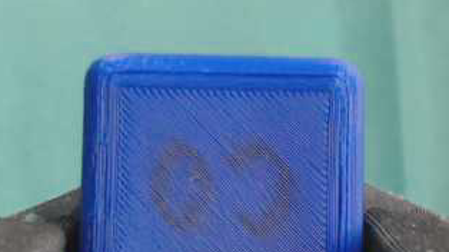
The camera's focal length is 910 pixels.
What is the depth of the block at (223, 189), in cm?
13.7
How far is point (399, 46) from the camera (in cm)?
45.6
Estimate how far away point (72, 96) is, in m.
0.45
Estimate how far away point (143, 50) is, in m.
0.46
